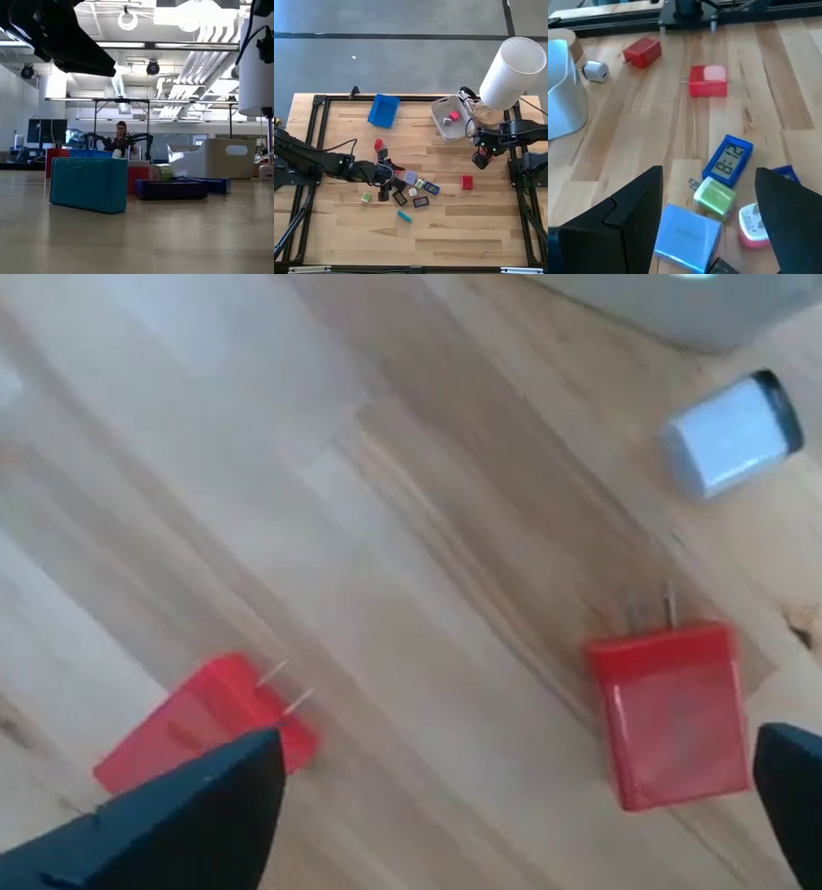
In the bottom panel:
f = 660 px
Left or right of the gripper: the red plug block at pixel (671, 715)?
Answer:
Right
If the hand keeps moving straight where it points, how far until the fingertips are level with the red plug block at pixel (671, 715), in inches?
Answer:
Roughly 3.7 in
